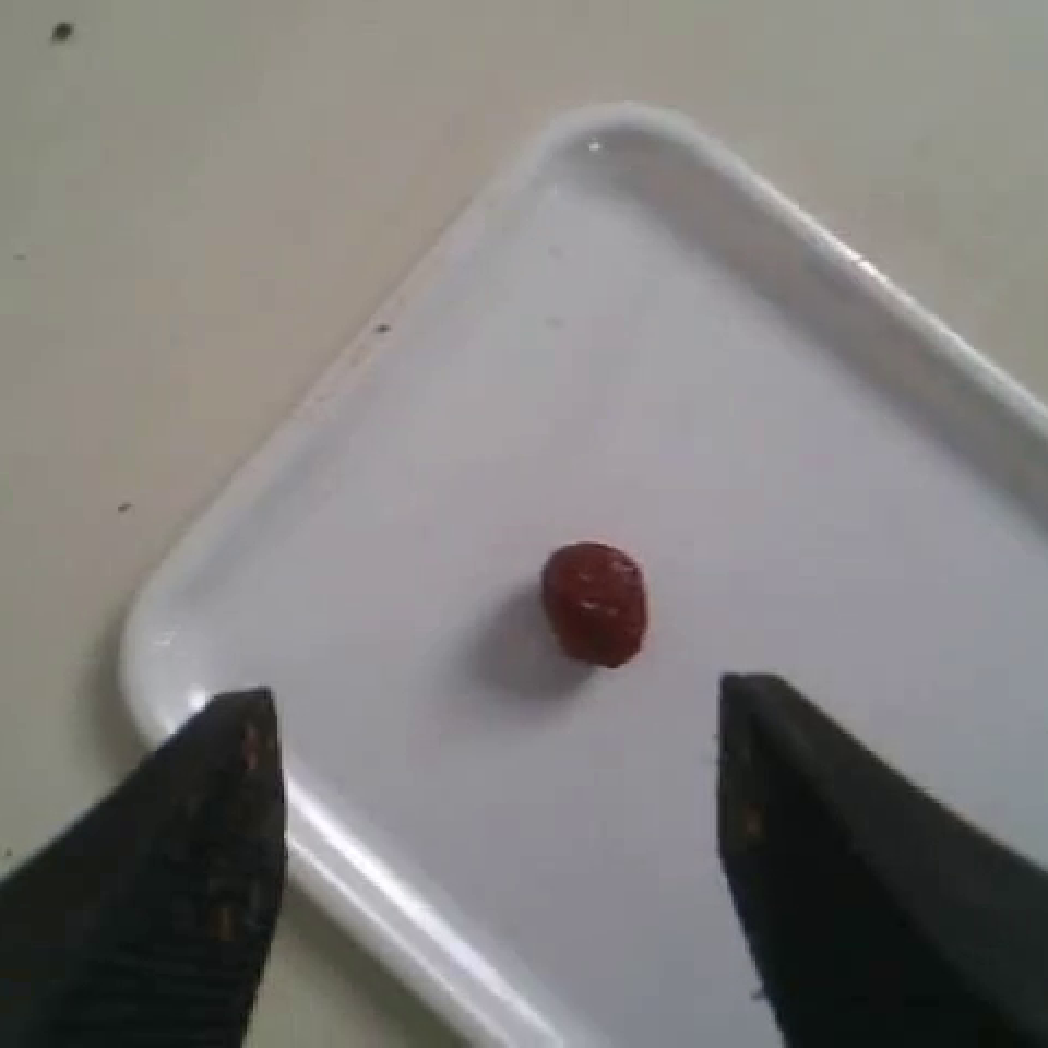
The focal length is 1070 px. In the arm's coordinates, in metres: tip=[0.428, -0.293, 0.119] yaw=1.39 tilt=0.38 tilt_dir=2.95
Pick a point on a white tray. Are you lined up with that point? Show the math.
White tray: pixel (638, 354)
Spot straight below the gripper: (485, 624)
Gap right in the image ~ 0.037 m
Gap up in the image ~ 0.065 m
Image right, in the arm's axes = (cos(yaw), sin(yaw)) = (cos(1.39), sin(1.39)) = (0.180, 0.984)
Image up, in the arm's axes = (-sin(yaw), cos(yaw)) = (-0.984, 0.180)
Move = gap right * image right + gap up * image up = 0.037 * (0.180, 0.984) + 0.065 * (-0.984, 0.180) = (-0.057, 0.048) m
Target = tip + move = (0.428, -0.293) + (-0.057, 0.048) = (0.371, -0.245) m
Length of the move = sqrt((-0.057)**2 + 0.048**2) = 0.075 m
Lined up (within 0.02 m)? 0.075 >= 0.02, so no
